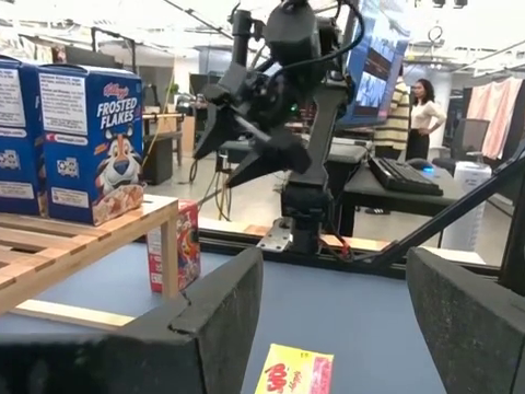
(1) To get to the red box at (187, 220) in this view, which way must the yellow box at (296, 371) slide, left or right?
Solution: Left
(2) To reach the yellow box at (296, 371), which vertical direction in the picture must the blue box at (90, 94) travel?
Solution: Down
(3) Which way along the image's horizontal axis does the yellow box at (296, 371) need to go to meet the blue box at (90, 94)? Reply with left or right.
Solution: Left
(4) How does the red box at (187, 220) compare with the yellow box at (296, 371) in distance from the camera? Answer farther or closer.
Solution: Farther
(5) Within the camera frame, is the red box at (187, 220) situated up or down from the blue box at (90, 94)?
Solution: Down
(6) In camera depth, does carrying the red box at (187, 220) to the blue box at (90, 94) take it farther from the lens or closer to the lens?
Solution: Closer
